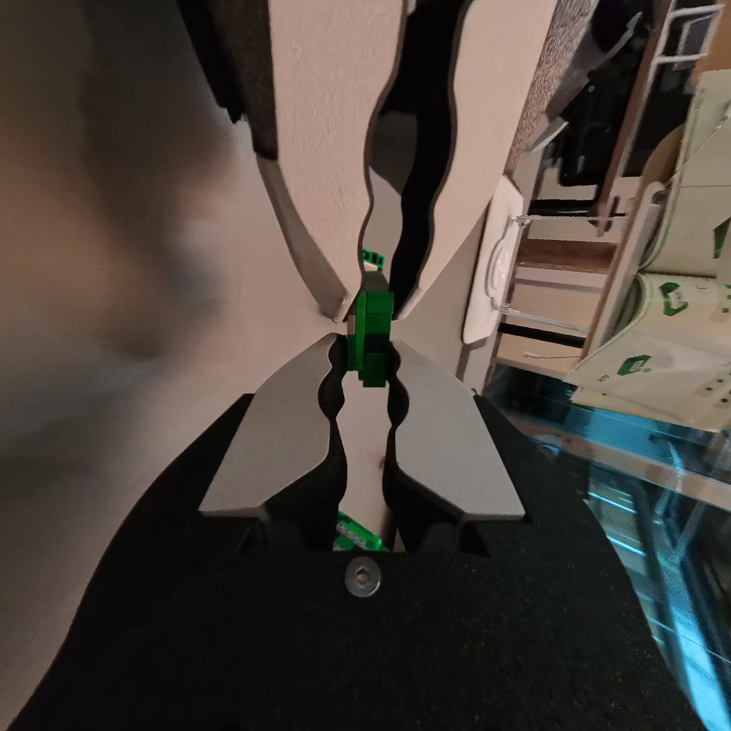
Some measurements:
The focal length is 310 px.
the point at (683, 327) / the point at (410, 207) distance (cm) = 40.4
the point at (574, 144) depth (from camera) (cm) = 183.2
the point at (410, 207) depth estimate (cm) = 9.8
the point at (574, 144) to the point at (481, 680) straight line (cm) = 256.5
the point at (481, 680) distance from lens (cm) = 4.0
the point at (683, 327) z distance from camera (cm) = 33.2
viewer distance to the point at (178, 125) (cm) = 11.7
